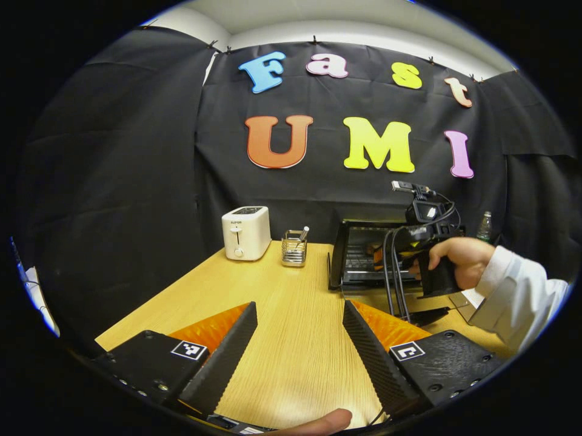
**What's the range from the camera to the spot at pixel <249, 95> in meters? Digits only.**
0.762

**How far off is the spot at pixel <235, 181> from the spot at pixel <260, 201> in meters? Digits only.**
0.155

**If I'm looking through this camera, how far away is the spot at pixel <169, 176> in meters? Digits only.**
0.672

